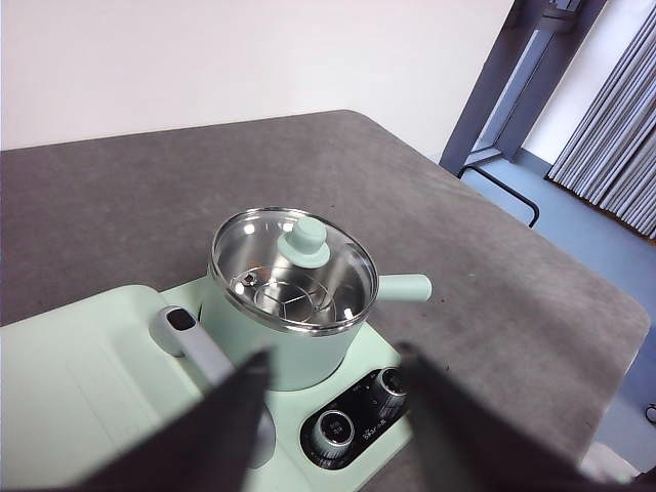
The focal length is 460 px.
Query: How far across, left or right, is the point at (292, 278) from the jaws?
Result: 0.040 meters to the left.
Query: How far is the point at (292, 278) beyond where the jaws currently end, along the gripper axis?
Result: Approximately 0.275 meters.
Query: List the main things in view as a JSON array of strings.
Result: ["pale green pot", "clear lid with a pale green knob", "pale green cooking appliance", "control knobs", "dark tabletop", "pale wall", "grey ridged curtain or blind", "blue floor"]
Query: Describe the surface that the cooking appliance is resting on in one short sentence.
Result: It rests on a dark grey-brown tabletop with a rounded corner.
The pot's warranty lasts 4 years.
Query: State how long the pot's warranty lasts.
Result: 4 years
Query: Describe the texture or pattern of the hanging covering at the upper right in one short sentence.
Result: It is grey with narrow, parallel ridges or folds.
